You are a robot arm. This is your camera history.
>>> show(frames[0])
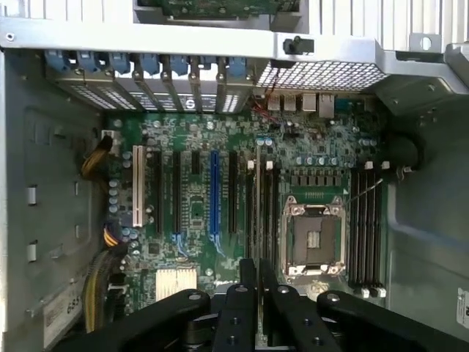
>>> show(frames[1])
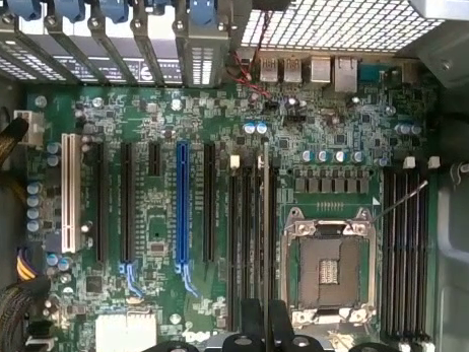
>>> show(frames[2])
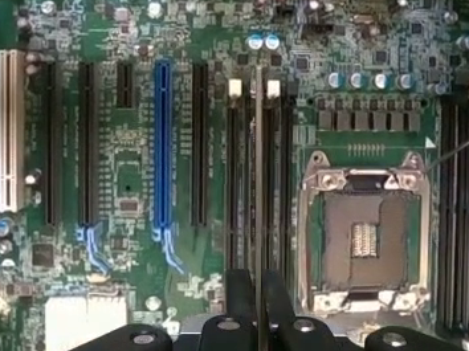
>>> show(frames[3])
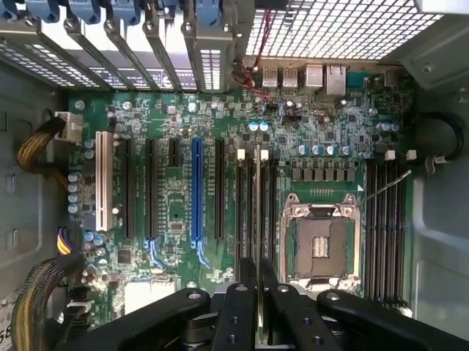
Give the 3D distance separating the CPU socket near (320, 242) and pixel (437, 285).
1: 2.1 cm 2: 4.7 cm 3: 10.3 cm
3
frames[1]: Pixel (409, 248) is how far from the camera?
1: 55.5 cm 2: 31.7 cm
2
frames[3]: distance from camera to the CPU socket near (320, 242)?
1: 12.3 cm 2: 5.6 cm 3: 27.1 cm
3
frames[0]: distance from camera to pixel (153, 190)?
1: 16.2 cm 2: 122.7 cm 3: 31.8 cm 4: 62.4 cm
3
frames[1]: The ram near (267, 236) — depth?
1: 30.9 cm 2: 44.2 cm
1
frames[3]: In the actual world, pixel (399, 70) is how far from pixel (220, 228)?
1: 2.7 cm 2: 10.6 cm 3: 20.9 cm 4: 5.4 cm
3
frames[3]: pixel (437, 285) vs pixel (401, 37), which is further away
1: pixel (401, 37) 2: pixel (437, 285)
2
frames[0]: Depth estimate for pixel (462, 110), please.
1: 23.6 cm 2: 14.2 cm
1
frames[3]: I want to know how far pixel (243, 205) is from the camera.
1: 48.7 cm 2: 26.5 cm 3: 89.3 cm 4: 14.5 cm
2
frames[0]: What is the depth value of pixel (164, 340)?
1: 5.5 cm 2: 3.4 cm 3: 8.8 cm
3
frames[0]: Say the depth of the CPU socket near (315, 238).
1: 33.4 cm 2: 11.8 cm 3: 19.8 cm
1
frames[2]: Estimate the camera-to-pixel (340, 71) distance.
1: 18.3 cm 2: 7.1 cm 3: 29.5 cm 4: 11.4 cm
3
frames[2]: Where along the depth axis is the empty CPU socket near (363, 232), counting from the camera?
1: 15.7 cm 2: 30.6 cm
2
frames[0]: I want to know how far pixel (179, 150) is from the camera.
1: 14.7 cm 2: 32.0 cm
2
